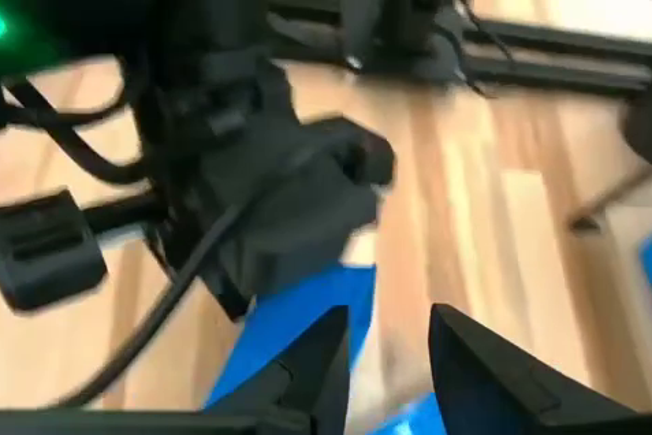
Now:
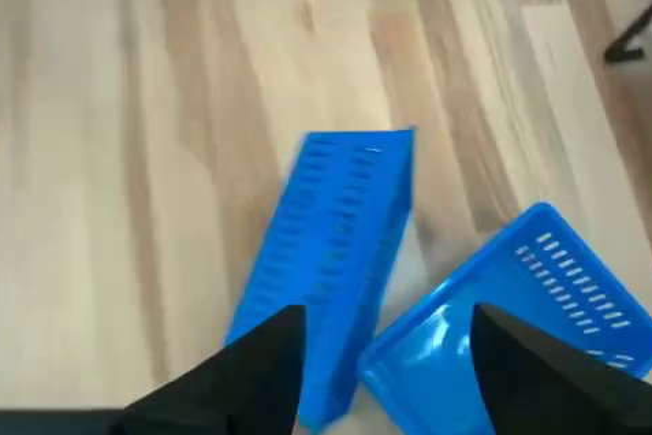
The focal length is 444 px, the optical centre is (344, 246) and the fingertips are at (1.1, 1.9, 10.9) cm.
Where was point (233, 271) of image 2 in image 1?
[204, 363]
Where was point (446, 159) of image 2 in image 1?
[417, 290]
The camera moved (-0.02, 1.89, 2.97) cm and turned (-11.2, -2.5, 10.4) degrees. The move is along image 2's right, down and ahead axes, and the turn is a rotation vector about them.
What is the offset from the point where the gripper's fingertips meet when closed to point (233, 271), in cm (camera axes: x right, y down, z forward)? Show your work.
Match in image 1: (204, 363)
Lens distortion: small
With the camera's turn undone = (204, 363) rotated by (11.2, 2.5, -10.4) degrees = (244, 294)
Shift in y = 294 - 271 = 23 px
Pixels from centre = 294 - 246 = 48 px
Depth = (focal length * move down - pixels from centre * move ahead) / shift = (444 * 1.89 - 48 * 2.97) / 23 = (839.16 - 142.56) / 23 = 696.6 / 23 = 30.3 cm
Right of the camera = (x - centre x) * depth / focal length = (233 - 344) * 30.3 / 444 = -7.6 cm
Down from the camera = (y - centre y) * depth / focal length = (271 - 246) * 30.3 / 444 = 1.7 cm
Offset = (right, down, depth) - fingertips = (-7.6, 1.7, 30.3) - (1.1, 1.9, 10.9) = (-8.7, -0.2, 19.4) cm
Between the fingers? no
